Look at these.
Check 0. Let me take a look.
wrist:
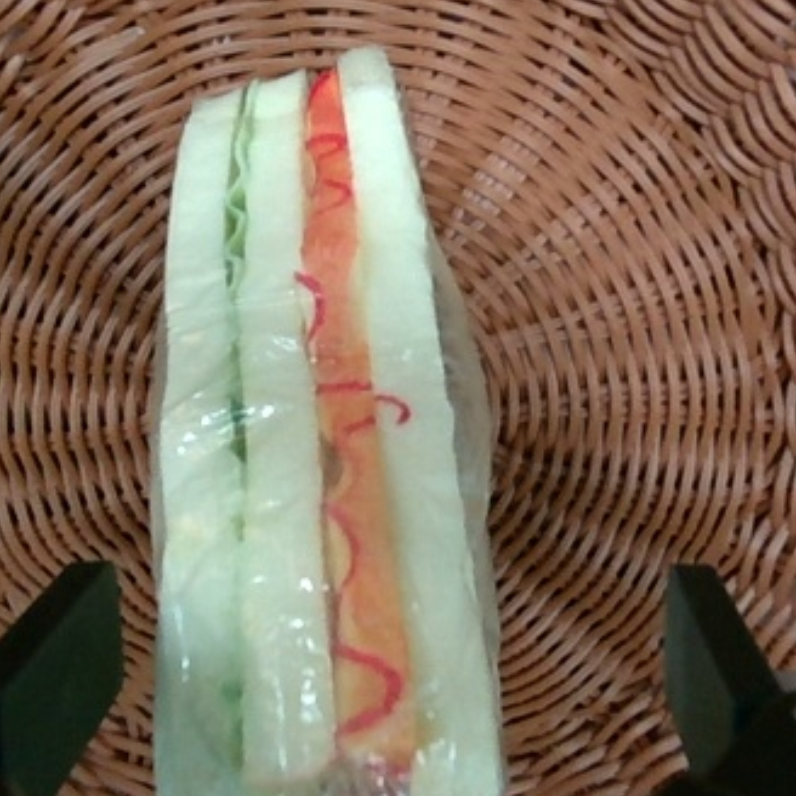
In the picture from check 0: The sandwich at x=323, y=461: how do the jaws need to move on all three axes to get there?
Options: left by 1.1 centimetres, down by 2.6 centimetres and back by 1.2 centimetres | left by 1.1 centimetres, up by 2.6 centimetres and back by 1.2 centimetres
left by 1.1 centimetres, up by 2.6 centimetres and back by 1.2 centimetres
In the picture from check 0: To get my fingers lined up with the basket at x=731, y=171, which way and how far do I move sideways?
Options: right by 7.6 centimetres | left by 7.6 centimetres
right by 7.6 centimetres
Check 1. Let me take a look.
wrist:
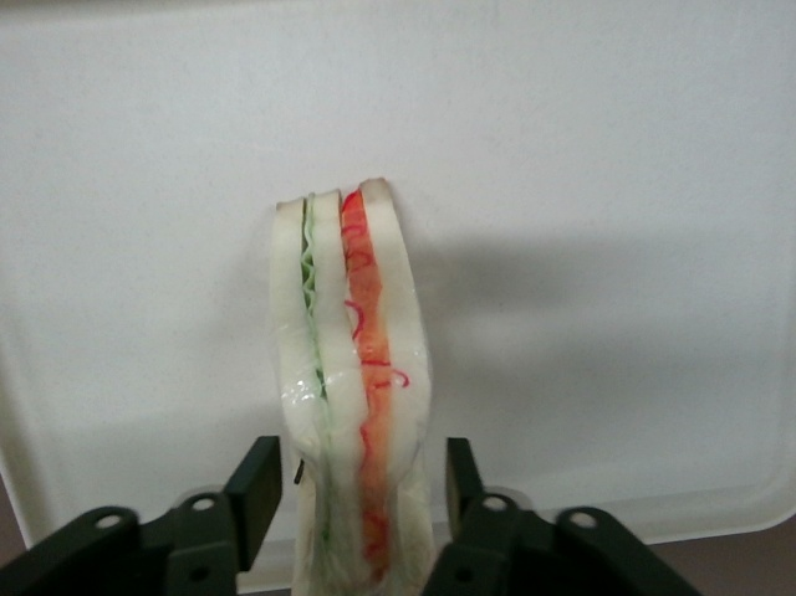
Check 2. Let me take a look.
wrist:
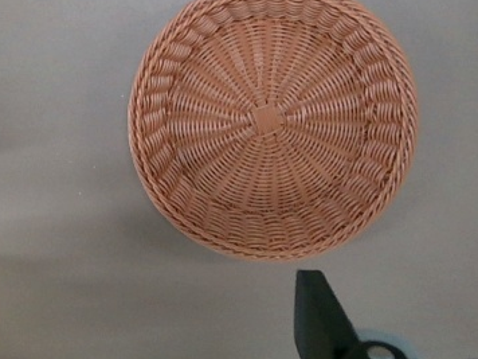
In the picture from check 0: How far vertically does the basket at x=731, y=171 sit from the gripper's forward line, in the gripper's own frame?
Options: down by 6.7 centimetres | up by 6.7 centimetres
up by 6.7 centimetres
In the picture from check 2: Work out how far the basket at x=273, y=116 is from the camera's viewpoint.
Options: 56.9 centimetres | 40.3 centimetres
56.9 centimetres
